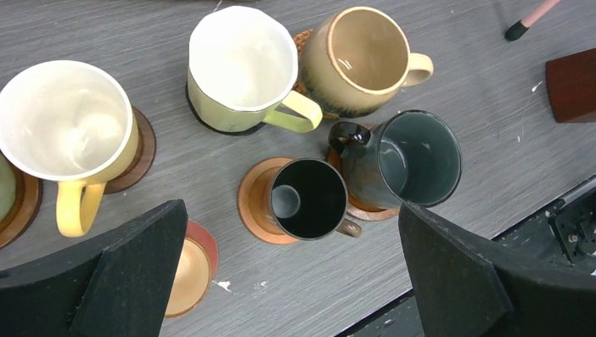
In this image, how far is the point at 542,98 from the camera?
51.5 cm

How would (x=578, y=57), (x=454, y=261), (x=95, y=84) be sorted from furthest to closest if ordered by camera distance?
(x=578, y=57) > (x=95, y=84) > (x=454, y=261)

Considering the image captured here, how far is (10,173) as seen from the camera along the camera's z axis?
292 millimetres

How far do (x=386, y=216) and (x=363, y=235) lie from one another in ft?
0.110

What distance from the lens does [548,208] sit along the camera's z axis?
496 mm

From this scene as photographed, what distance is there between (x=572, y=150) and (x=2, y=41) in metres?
0.696

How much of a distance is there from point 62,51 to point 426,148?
36.7 centimetres

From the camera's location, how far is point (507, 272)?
75 mm

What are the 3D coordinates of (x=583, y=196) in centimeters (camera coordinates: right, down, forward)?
(39.9, 3.9, 50.7)

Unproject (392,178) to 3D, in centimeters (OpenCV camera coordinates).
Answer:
(10.7, 1.1, 41.5)

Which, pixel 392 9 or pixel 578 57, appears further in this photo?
pixel 578 57

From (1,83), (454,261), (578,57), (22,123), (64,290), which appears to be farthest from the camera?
(578,57)

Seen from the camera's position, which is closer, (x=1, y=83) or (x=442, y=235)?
(x=442, y=235)

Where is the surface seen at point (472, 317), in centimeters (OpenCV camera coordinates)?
(4.2, 3.6, 8.8)

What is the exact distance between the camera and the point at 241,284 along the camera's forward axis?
0.362 metres

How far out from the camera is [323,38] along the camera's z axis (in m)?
0.320

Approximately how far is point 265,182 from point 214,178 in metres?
0.051

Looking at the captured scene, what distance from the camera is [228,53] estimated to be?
10.70 inches

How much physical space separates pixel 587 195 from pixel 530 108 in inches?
5.73

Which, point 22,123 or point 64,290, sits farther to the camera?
point 22,123

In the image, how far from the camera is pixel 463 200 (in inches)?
17.82

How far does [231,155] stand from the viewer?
1.228ft

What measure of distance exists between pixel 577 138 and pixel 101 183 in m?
0.615
